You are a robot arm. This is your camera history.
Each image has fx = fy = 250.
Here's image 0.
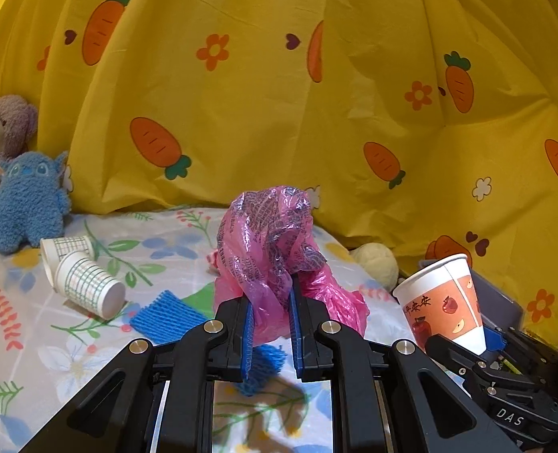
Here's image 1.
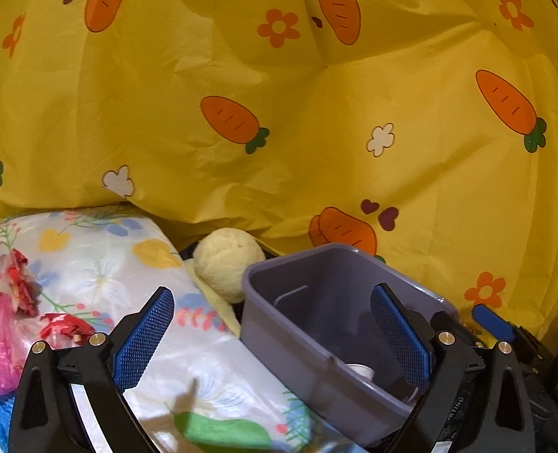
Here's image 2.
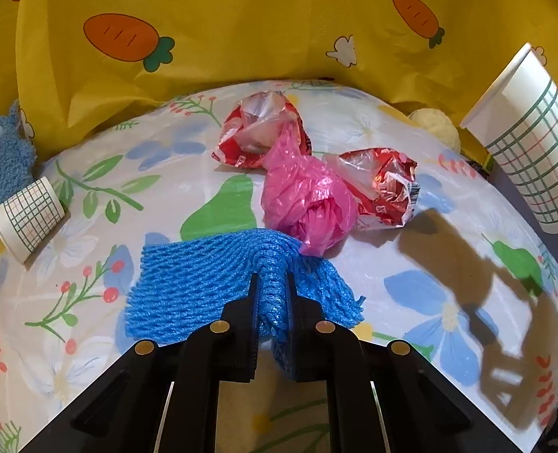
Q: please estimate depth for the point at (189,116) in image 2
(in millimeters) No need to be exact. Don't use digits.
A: two hundred ninety-one millimetres
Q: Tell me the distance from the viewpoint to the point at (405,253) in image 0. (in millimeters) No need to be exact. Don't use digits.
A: six hundred eighty-one millimetres
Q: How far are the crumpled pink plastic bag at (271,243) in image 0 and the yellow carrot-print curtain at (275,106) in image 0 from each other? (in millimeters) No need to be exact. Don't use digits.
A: three hundred seventy-one millimetres
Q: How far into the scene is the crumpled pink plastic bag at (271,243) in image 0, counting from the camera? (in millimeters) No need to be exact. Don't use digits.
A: one hundred millimetres
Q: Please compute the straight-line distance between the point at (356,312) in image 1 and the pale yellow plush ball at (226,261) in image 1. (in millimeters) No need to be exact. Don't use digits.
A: two hundred thirty-six millimetres
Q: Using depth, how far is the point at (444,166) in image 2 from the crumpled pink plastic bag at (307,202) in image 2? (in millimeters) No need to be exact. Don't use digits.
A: two hundred twenty-two millimetres
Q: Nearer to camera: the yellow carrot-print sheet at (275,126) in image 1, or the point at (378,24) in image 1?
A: the point at (378,24) in image 1
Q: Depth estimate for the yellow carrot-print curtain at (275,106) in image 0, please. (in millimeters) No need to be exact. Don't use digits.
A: three hundred ninety-nine millimetres
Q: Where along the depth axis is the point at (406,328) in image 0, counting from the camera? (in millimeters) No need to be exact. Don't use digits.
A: three hundred twenty millimetres
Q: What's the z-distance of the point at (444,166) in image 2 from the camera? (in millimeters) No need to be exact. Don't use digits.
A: two hundred forty millimetres
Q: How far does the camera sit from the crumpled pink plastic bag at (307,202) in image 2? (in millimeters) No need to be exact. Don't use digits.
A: one hundred thirty-five millimetres
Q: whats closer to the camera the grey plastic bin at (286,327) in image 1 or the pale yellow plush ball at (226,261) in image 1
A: the grey plastic bin
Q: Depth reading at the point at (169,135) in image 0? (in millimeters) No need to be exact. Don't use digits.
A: four hundred forty-seven millimetres
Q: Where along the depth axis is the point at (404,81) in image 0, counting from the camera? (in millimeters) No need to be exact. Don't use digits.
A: four hundred seventy-four millimetres
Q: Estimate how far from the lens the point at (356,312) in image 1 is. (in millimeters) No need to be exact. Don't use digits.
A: three hundred seventy-six millimetres
